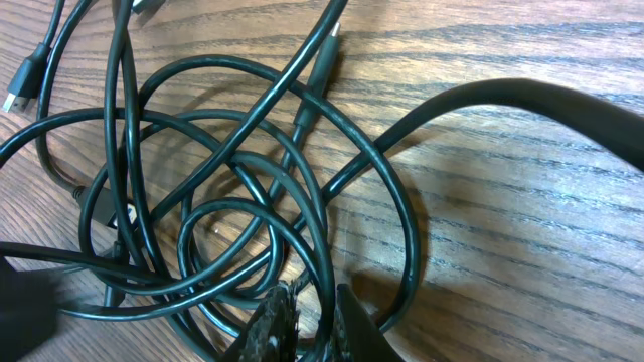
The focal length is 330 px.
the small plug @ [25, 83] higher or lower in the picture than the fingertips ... Higher.
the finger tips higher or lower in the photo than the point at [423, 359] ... Higher.
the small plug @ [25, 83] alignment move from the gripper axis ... Left 0.19 m / up 0.04 m.
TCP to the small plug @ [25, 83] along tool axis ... 0.14 m.
